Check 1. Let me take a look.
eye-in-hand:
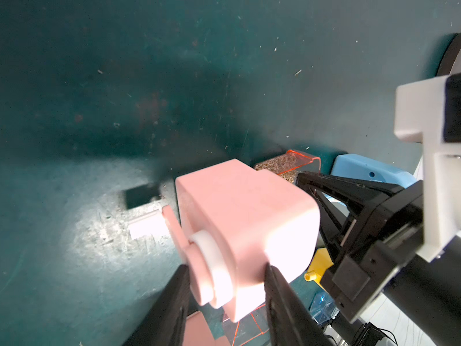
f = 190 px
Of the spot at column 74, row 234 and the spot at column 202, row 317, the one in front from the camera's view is the spot at column 74, row 234.
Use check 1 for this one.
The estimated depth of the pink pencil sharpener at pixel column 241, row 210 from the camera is 3.8 in.
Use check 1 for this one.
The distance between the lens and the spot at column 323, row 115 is 8.1 in.
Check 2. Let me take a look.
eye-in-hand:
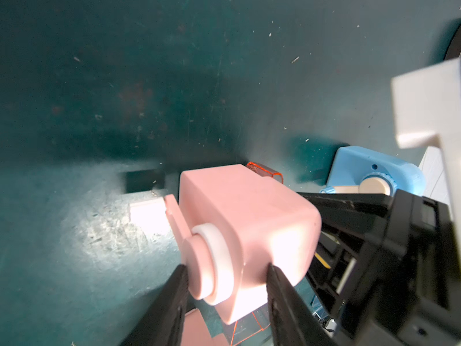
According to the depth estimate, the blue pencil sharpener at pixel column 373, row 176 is 8.1 in from the camera.
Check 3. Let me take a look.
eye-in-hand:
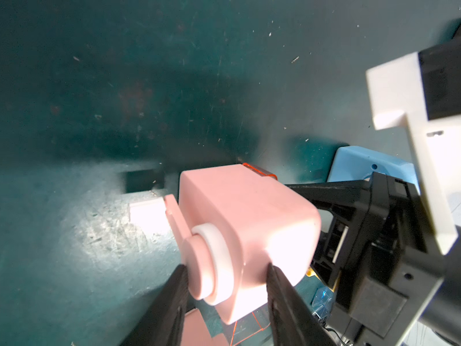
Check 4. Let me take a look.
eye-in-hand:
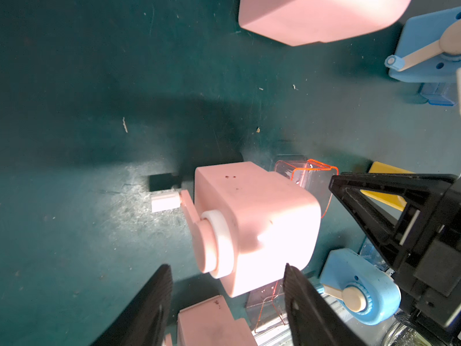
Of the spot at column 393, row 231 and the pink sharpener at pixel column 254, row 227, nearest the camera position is the pink sharpener at pixel column 254, row 227.
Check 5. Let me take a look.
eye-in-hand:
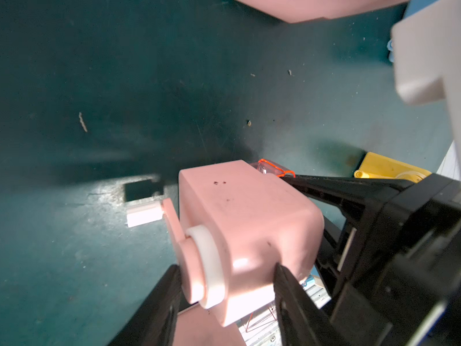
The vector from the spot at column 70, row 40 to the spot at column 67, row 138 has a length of 1.6 in.
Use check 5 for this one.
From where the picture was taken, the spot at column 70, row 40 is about 3.2 in away.
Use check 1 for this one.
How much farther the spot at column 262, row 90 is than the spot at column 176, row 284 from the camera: 2.8 in.
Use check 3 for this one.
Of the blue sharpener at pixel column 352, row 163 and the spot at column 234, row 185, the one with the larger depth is the blue sharpener at pixel column 352, row 163.
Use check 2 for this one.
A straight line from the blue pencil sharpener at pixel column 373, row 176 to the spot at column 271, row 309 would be 7.2 in long.
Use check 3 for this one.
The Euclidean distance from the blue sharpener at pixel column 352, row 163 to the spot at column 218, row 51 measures 7.5 in.
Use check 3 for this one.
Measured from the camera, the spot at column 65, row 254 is 4.4 in away.
